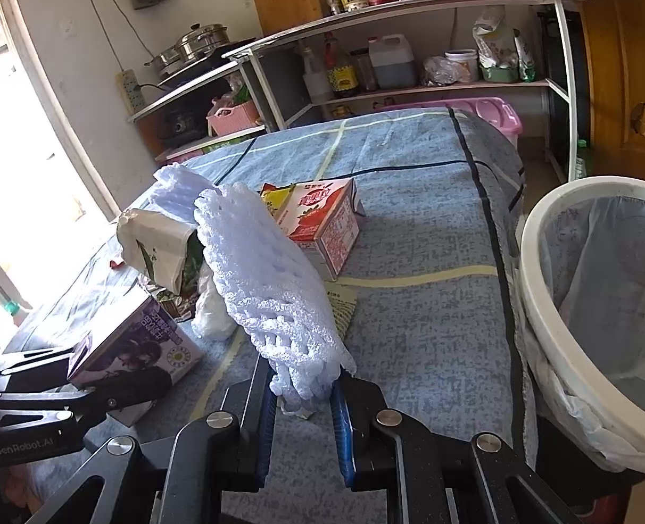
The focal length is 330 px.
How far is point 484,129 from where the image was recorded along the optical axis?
414 millimetres

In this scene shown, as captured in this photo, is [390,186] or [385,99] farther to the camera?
[385,99]

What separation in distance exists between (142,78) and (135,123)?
0.249 meters

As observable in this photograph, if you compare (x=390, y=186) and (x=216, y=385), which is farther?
(x=390, y=186)

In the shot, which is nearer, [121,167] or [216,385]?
[216,385]

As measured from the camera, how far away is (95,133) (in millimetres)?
1109

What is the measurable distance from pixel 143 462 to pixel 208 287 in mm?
148

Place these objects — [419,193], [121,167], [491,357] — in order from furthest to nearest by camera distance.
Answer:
[121,167] → [419,193] → [491,357]

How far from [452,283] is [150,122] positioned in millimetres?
1609

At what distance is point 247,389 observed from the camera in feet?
0.292

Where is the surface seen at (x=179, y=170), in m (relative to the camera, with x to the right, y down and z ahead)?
(-0.082, -0.054, 0.172)

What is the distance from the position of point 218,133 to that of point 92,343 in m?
1.223

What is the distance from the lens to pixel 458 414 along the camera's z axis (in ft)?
0.394

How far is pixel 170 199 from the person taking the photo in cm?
17.1

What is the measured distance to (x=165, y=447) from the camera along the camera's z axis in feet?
0.218

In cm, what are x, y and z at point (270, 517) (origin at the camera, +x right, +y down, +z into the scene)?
(-2.0, 10.6, 10.5)

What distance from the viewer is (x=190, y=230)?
21.8 cm

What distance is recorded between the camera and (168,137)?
1365 millimetres

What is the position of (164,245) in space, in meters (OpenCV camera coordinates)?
(-0.117, -0.013, 0.224)

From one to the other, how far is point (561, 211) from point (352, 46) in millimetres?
1235

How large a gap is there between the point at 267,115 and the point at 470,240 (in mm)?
1056

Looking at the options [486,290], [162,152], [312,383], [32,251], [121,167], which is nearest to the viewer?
[312,383]

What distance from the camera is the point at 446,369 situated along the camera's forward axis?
139 millimetres
